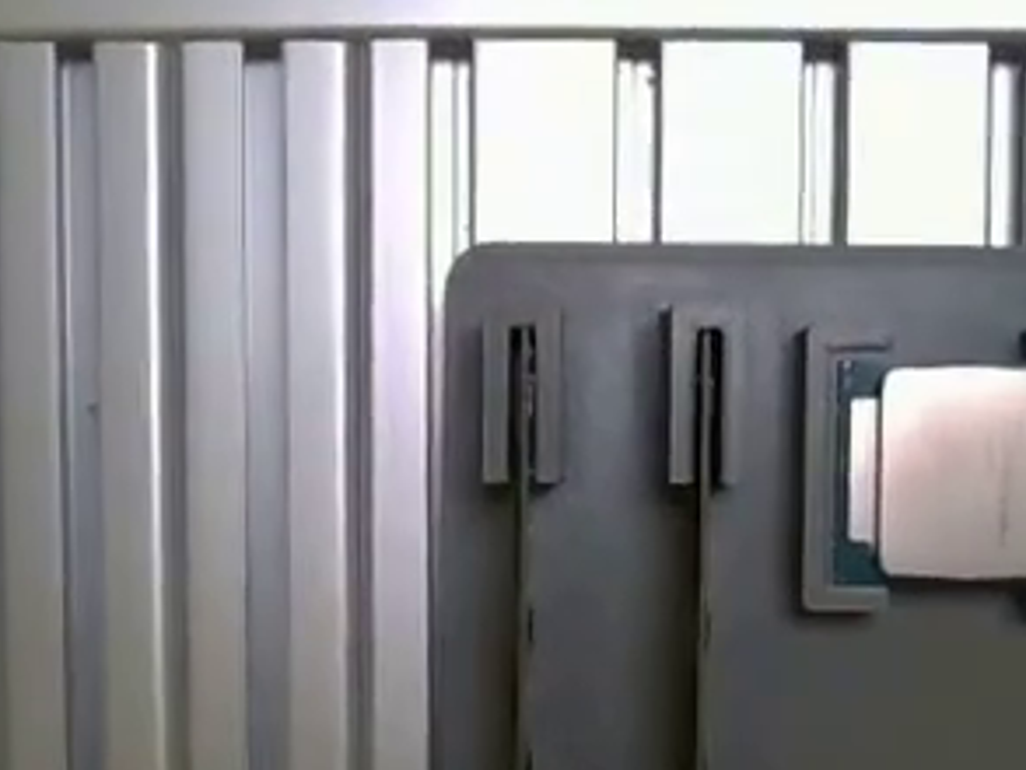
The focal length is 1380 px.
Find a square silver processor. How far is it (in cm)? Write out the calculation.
Location: (975, 495)
Edge pixels: (969, 369), (969, 579)
Apparent span = 579 - 369 = 210 px
Actual span ≈ 4.2 cm
Distance from the camera = focal length × actual span / apparent span = 1380 × 4.2 / 210 = 27.6 cm
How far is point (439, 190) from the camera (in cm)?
29.7
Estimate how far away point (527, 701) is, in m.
0.289
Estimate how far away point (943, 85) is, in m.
0.293
